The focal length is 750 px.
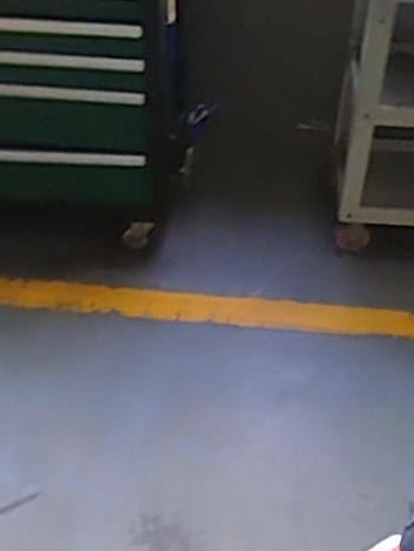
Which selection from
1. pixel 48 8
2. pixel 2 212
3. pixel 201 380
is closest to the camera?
pixel 48 8

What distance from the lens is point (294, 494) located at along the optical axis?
5.436 feet

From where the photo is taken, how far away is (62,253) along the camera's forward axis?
2.102 meters

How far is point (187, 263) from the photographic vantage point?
2.093 m

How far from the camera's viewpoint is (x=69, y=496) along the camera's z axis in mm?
1564

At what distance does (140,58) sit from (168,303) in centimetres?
63.7

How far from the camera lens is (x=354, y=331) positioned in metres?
1.873

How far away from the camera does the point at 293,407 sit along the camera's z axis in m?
1.768

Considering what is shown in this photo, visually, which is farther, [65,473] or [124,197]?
[124,197]

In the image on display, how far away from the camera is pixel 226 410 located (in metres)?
1.755

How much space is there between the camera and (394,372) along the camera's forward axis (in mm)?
1780

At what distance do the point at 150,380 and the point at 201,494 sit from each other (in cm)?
29.5

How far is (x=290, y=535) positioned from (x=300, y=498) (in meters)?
0.083

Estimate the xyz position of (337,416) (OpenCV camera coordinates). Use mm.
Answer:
(303, 330, 1748)

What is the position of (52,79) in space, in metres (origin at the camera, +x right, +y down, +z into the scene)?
(-0.361, -0.457, 1.735)

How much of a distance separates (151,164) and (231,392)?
592 millimetres

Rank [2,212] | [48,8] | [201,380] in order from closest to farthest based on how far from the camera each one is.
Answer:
1. [48,8]
2. [201,380]
3. [2,212]

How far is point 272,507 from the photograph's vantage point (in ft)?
5.389

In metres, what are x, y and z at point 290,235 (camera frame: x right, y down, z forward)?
(0.228, -0.111, 2.056)

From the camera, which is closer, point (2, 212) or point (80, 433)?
point (80, 433)

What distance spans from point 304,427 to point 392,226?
0.601 m

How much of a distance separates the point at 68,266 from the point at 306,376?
76.1 centimetres

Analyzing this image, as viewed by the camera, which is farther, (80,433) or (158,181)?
(158,181)
